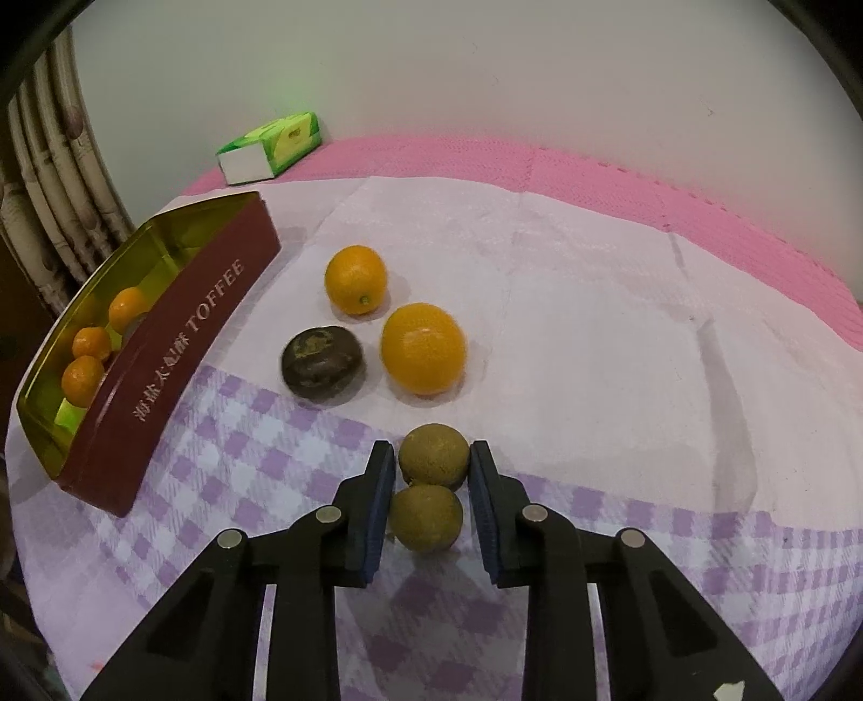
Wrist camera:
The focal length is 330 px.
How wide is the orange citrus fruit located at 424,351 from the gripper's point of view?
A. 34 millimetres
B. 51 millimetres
A. 34 millimetres
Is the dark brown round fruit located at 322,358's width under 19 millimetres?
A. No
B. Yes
A. No
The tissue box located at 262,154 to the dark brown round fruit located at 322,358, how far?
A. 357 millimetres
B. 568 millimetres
A. 357 millimetres
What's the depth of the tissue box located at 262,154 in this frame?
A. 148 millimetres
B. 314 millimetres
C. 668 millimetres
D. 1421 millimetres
B. 314 millimetres
